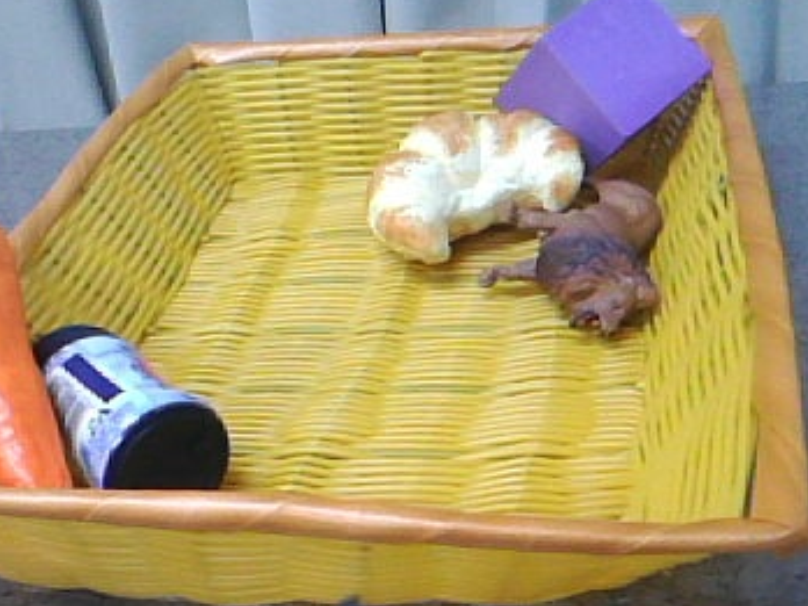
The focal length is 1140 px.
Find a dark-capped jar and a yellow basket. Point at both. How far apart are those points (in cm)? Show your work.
Dark-capped jar: at (128, 416), depth ≈ 36.2 cm
Yellow basket: at (268, 523), depth ≈ 29.3 cm
Offset across the image ≈ 5.4 cm
Depth offset = 36.2 - 29.3 = 6.9 cm
Distance = sqrt(offset across the image^2 + depth offset^2) = sqrt(5.4^2 + 6.9^2) = 8.8 cm
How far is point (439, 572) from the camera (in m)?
0.310
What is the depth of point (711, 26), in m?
0.550
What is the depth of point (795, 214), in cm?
55.1
